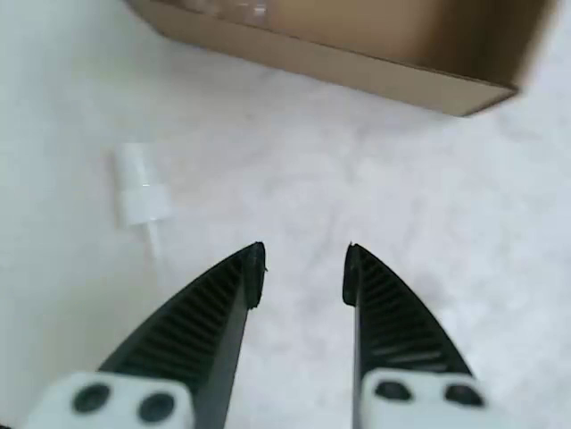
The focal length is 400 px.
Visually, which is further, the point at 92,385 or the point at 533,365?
the point at 533,365

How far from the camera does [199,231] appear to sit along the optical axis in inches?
7.76

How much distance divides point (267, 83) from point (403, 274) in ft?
0.367

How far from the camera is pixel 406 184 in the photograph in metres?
0.190

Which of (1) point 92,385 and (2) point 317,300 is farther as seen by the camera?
(2) point 317,300

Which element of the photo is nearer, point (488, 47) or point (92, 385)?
point (92, 385)

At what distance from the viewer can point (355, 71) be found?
0.518 feet

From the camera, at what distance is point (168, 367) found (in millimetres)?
83

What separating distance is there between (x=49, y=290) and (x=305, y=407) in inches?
5.57

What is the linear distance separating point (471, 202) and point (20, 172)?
0.724 ft

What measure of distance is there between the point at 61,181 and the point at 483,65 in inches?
8.10

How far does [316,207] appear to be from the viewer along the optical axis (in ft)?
0.633

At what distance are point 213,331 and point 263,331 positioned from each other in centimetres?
10.8

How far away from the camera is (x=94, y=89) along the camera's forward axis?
0.197 m

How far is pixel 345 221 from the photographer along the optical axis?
0.192 metres

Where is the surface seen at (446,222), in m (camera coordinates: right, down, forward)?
(0.073, 0.003, 0.190)

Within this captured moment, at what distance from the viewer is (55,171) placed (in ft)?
0.657

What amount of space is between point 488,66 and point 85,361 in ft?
0.778

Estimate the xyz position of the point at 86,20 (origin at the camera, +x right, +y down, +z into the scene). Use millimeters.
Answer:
(-100, -94, 195)

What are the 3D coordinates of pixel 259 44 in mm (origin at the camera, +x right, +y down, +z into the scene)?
(-13, -66, 156)

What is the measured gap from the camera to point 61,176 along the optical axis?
200mm
